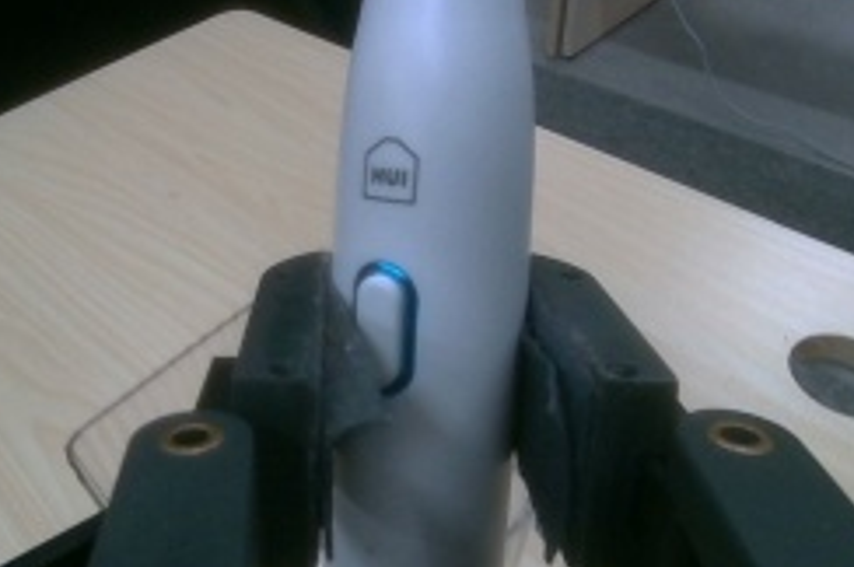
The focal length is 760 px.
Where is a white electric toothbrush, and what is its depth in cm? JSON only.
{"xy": [439, 106], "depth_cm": 8.4}
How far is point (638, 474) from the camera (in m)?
0.074
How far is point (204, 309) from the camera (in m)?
0.404
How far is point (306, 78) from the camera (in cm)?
56.6
